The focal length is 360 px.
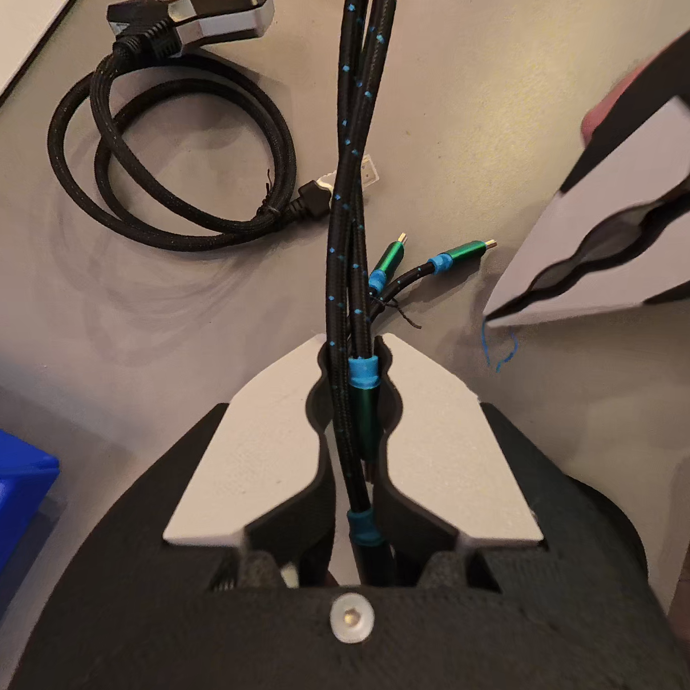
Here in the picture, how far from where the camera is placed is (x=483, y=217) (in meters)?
0.235

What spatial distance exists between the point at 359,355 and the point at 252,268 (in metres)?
0.139

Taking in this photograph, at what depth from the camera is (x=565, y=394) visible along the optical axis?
21.1 cm

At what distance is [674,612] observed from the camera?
209 mm

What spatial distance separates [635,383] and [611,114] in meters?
0.155

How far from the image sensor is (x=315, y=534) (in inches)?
2.93

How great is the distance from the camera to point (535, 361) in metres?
0.215

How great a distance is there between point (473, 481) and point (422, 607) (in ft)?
0.094

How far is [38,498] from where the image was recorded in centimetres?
17.8

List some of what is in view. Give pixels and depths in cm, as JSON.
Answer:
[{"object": "blue collar", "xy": [365, 373], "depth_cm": 11.2}]

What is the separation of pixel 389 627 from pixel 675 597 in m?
0.291

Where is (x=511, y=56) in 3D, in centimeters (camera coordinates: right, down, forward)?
(11.5, -19.7, 25.8)

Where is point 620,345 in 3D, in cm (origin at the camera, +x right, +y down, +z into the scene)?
(17.0, 0.1, 21.7)

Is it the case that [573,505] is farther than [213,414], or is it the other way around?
[213,414]

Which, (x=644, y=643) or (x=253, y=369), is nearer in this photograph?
(x=644, y=643)

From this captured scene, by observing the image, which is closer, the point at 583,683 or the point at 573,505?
the point at 583,683

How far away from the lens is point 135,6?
21.8 centimetres

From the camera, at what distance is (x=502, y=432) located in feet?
0.269
